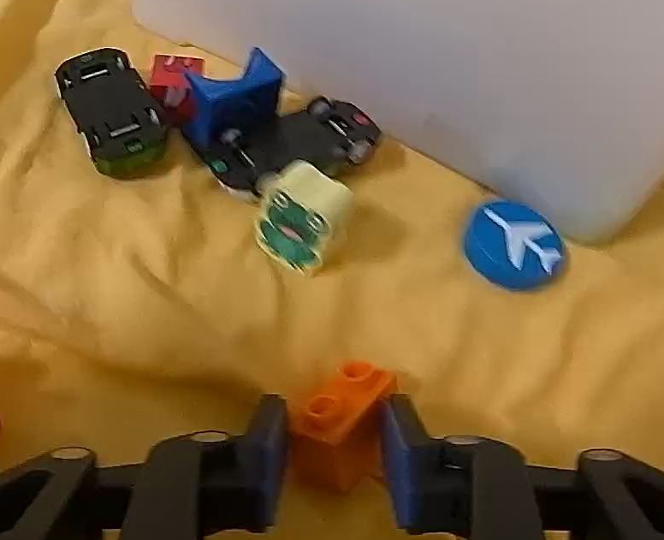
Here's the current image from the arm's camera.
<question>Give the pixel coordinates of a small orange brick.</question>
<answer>(343, 428)</answer>
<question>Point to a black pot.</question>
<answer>I don't see a black pot.</answer>
